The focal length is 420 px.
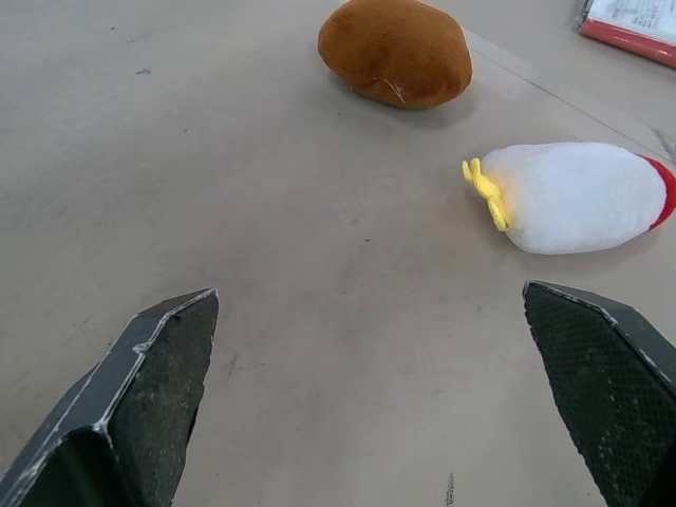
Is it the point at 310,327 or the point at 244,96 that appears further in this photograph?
the point at 244,96

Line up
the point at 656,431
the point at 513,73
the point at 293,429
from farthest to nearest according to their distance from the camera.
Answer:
1. the point at 513,73
2. the point at 293,429
3. the point at 656,431

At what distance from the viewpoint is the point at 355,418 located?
0.524 feet

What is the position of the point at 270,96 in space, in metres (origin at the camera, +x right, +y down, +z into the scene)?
(-0.039, -0.100, 0.261)

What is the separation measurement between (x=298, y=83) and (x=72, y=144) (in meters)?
0.14

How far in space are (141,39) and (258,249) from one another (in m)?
0.19

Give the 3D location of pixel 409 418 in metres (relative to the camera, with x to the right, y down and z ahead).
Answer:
(0.030, 0.064, 0.163)

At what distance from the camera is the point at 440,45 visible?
0.790 ft

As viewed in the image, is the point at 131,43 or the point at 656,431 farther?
the point at 131,43

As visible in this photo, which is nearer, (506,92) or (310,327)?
(310,327)

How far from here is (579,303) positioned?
0.08 m

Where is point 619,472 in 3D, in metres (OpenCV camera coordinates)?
(0.048, 0.037, 0.069)

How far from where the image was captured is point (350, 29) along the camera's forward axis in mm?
249

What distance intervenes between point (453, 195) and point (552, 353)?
15.4 cm

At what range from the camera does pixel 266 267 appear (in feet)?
0.63

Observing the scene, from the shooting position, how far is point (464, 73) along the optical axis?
0.25 m

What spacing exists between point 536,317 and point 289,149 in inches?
6.86

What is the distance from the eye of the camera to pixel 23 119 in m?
0.23

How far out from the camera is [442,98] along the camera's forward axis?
25.4cm

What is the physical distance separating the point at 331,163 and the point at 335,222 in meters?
0.04

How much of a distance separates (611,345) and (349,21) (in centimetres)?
24.1

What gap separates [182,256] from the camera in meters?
0.19

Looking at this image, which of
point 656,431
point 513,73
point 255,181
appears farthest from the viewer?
point 513,73
